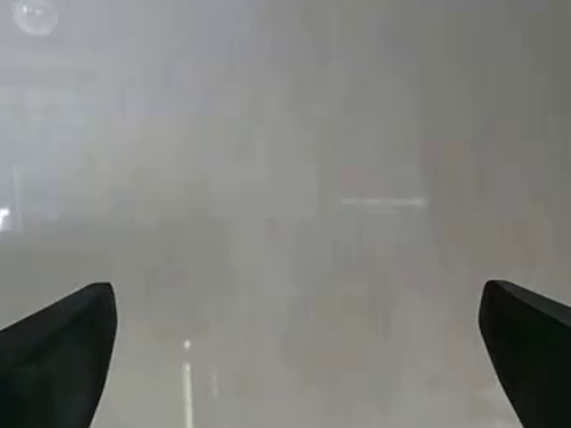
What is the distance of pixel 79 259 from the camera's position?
215 mm

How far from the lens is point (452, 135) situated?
0.971 ft

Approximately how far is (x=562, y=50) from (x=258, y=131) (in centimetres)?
21.3

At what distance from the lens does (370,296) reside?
0.269 metres

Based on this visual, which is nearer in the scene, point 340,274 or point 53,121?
point 53,121

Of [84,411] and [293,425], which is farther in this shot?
[293,425]

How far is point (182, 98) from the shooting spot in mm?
237

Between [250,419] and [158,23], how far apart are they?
18.6 centimetres

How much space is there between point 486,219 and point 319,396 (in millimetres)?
138

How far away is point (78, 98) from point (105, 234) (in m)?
0.059

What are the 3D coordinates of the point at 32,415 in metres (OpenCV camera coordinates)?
(-0.036, 0.029, 0.072)

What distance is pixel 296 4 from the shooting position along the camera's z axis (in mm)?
264

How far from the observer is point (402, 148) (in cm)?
28.2

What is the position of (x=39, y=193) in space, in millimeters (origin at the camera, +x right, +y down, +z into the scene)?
(-101, -8, 211)

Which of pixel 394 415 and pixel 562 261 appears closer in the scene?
pixel 394 415

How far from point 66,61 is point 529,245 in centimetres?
26.8

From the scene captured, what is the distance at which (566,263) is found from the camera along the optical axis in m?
0.324

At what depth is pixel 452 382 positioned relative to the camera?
28.5cm

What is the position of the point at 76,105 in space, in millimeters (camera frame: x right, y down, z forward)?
(-89, -46, 219)

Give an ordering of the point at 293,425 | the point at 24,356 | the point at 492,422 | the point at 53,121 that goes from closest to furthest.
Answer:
the point at 24,356, the point at 53,121, the point at 293,425, the point at 492,422

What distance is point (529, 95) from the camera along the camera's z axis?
1.053 ft

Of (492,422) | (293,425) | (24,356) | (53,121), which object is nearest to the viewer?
(24,356)

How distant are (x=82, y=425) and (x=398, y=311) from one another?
20.9 centimetres
